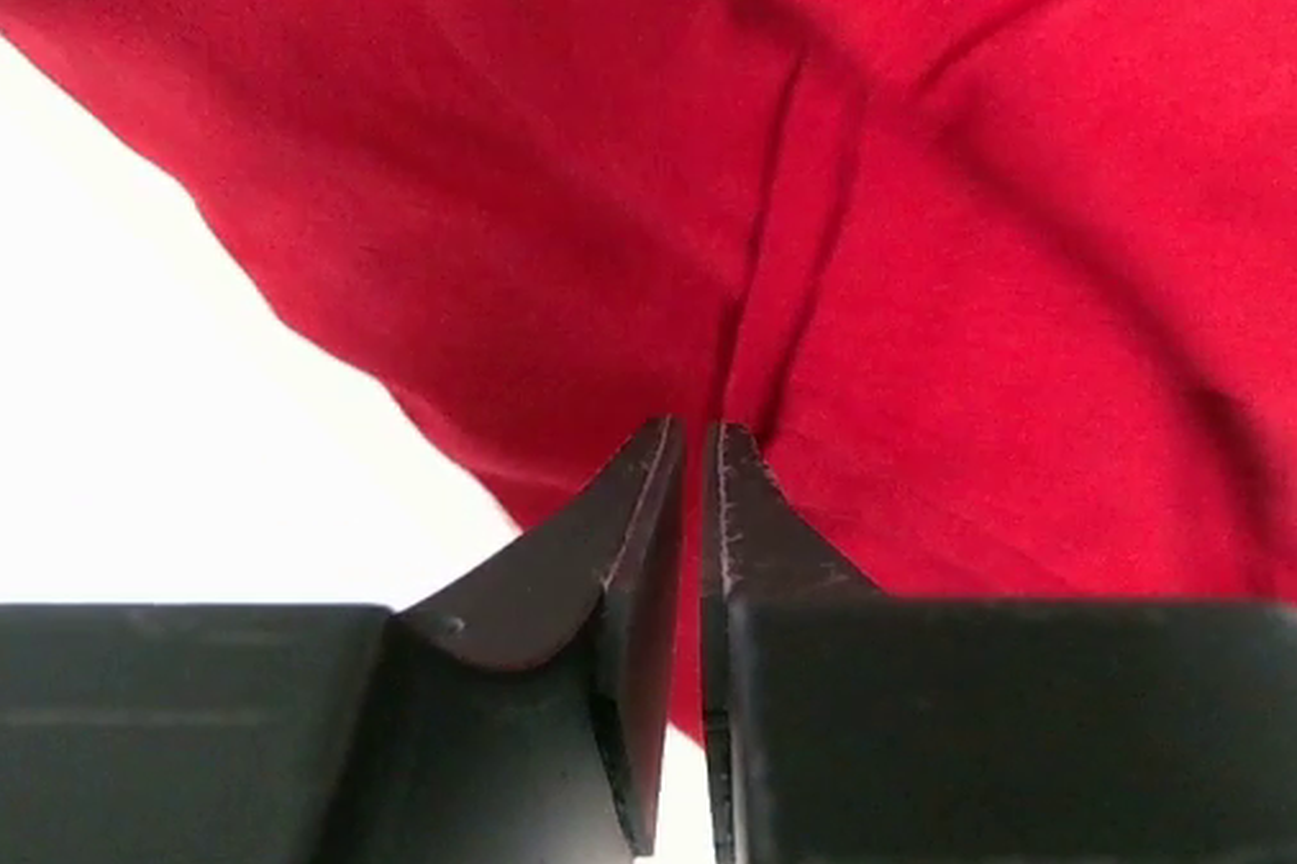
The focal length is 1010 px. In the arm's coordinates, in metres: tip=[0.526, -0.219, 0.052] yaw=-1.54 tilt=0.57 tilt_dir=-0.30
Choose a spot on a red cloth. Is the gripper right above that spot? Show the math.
Red cloth: at (803, 126)
Going straight down, the gripper lands at: (661, 356)
Offset right in the picture ≈ 0.025 m
Offset up in the picture ≈ 0.040 m
Picture right, in the arm's axes = (cos(yaw), sin(yaw)) = (cos(-1.54), sin(-1.54)) = (0.031, -1.000)
Picture up, in the arm's axes = (-sin(yaw), cos(yaw)) = (1.000, 0.031)
Move = offset right · picture right + offset up · picture up = 0.025 · (0.031, -1.000) + 0.040 · (1.000, 0.031) = (0.041, -0.024) m
Target = tip + move = (0.526, -0.219) + (0.041, -0.024) = (0.567, -0.243) m
Length of the move = √(0.041² + (-0.024)²) = 0.048 m
Lined up (within 0.02 m)? 0.048 ≥ 0.02, so no
